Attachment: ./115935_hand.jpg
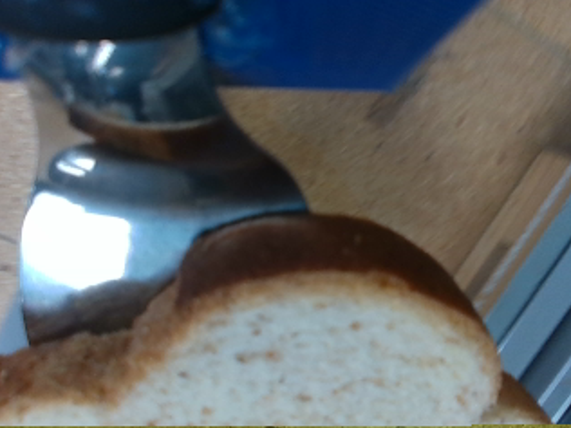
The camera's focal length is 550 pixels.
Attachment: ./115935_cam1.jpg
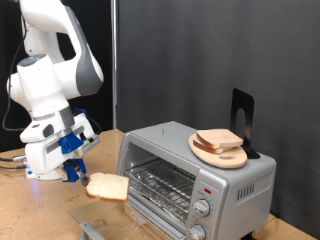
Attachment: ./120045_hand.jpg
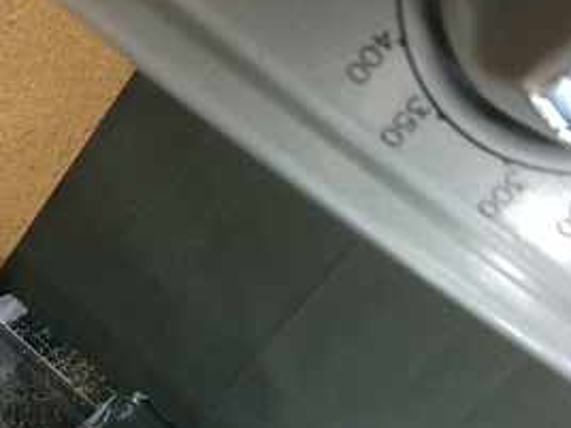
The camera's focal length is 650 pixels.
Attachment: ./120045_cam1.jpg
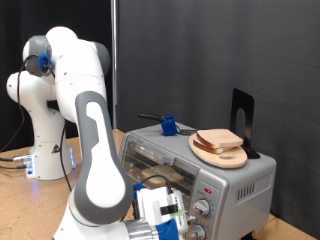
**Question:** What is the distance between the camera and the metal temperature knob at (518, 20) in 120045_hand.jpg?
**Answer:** 2.3 in

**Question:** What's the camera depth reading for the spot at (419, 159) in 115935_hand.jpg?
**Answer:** 10.1 in

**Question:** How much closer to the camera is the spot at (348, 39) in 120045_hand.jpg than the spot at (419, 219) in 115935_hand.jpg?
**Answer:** 7.6 in

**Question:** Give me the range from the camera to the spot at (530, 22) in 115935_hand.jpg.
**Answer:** 9.5 in

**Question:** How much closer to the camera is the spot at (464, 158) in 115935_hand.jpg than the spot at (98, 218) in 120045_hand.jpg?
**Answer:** 8.7 in

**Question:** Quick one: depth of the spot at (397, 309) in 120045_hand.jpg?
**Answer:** 16.8 in

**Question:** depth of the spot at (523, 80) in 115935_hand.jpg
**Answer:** 9.8 in

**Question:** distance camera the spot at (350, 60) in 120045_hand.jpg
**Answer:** 2.8 in

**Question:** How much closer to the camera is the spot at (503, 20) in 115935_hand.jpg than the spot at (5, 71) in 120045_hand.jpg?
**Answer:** 3.2 in

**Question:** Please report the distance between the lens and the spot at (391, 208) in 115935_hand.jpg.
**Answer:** 10.3 in

